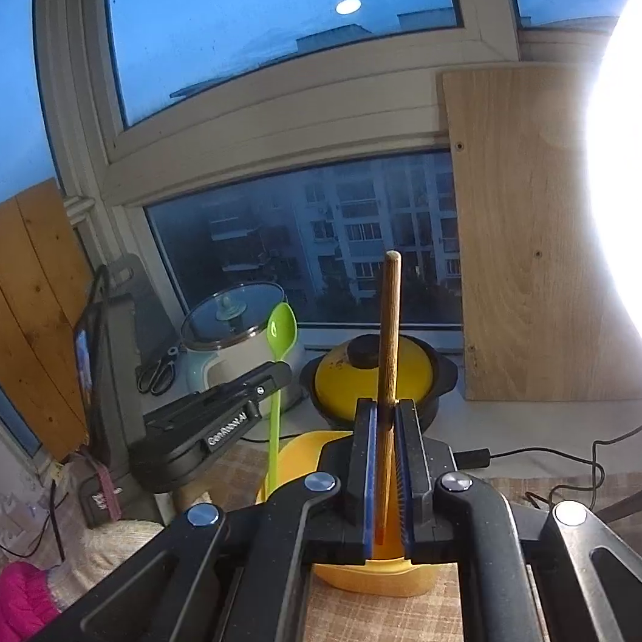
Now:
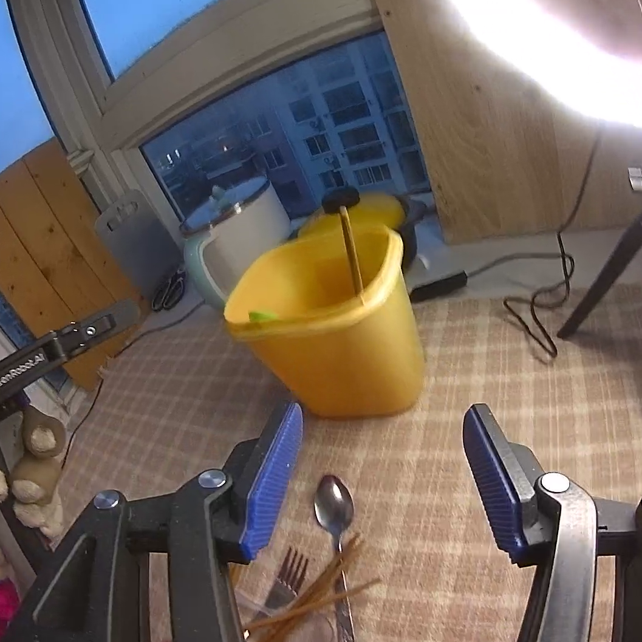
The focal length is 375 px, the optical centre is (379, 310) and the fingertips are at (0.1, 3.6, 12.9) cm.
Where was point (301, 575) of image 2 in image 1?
out of view
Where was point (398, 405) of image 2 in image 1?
[417, 591]
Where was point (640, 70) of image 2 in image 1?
out of view
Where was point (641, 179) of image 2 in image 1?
out of view
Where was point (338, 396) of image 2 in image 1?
[353, 574]
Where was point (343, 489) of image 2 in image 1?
out of view
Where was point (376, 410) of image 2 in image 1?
[393, 590]
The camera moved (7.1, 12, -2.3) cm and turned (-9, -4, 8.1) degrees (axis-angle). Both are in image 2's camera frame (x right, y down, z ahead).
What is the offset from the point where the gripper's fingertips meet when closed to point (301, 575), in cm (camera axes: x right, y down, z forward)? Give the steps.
Same point in image 1: out of view, so can't triangulate
Depth by eye ≈ 24.0 cm
Right of the camera ≈ -6.2 cm
Down from the camera ≈ 21.2 cm
From the fingertips = (right, down, depth) − fingertips = (-6.2, 21.2, 24.0) − (0.1, 3.6, 12.9) = (-6.3, 17.6, 11.1) cm
Between the fingers? no
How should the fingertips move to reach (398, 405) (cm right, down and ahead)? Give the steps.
Same point in image 1: (417, 591)
Lens distortion: too large to triangulate
Depth by eye ≈ 32.7 cm
Right of the camera ≈ 1.7 cm
Down from the camera ≈ 8.5 cm
From the fingertips = (right, down, depth) − fingertips = (1.7, 8.5, 32.7) − (0.1, 3.6, 12.9) = (1.6, 4.9, 19.8) cm
Between the fingers? no
